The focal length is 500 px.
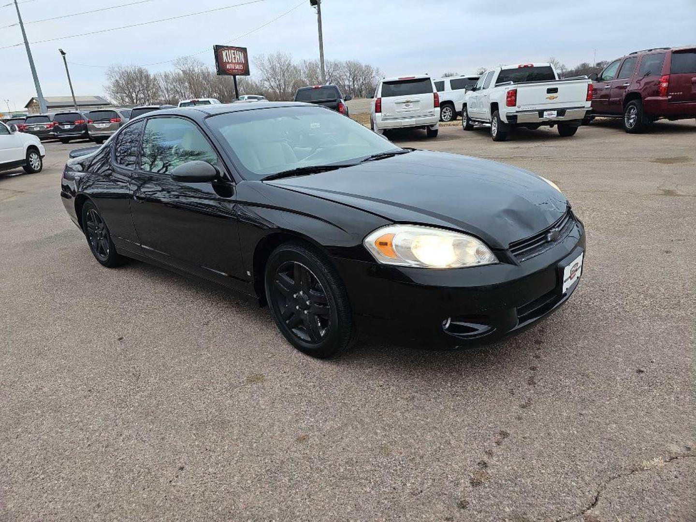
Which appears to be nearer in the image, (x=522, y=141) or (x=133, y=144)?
(x=133, y=144)

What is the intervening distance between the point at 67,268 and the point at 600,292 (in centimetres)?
487

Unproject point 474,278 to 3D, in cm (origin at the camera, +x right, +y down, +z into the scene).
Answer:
(59, 8, 235)

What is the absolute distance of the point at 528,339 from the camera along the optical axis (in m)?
2.99

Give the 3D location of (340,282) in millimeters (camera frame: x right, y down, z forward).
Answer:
(-42, 114, 2650)

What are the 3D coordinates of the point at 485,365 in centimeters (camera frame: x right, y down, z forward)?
(75, 57, 276)

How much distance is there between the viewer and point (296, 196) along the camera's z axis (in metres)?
2.82

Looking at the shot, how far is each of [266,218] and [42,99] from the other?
46.1 meters

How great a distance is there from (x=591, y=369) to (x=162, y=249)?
121 inches

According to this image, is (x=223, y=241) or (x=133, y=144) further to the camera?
(x=133, y=144)

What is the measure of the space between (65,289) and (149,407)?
2418mm

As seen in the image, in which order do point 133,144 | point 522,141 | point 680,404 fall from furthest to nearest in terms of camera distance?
point 522,141 > point 133,144 > point 680,404

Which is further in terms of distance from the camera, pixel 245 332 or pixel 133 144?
pixel 133 144

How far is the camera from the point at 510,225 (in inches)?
100

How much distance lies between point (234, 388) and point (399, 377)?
35.6 inches

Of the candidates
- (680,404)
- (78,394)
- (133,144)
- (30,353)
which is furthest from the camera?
(133,144)

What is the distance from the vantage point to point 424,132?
17188 mm

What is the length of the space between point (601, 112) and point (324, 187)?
13.7 meters

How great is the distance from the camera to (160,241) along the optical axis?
3865mm

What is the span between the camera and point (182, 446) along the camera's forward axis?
230 cm

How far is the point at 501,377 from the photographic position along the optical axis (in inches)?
104

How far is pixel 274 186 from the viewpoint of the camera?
2977mm

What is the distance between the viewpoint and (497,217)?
257 cm
